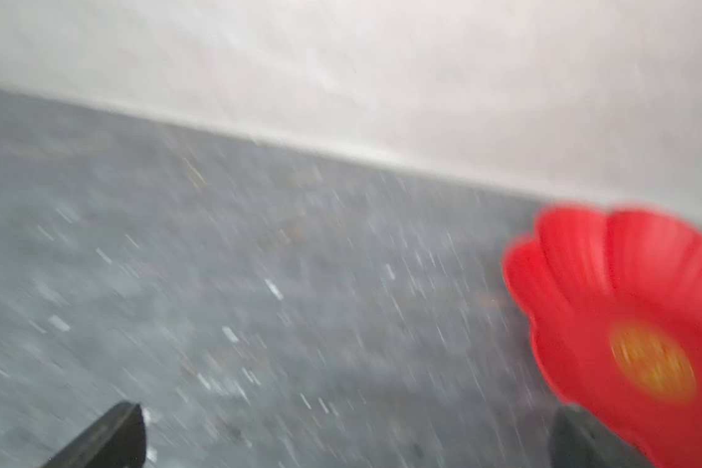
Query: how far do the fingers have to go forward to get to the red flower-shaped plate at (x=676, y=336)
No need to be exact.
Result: Close to 20cm.
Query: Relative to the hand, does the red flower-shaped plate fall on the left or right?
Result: Right, no doubt.
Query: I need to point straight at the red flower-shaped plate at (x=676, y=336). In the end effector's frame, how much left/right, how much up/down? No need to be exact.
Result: Move 29cm to the right and 19cm down.
